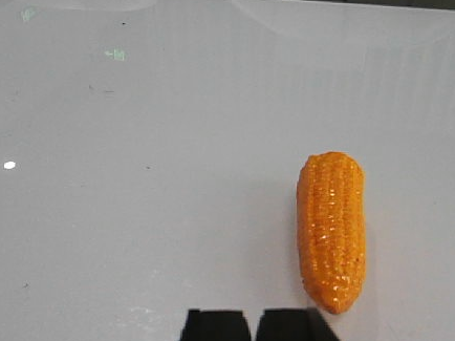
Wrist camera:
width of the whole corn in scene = 41 millimeters
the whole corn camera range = 310 millimeters
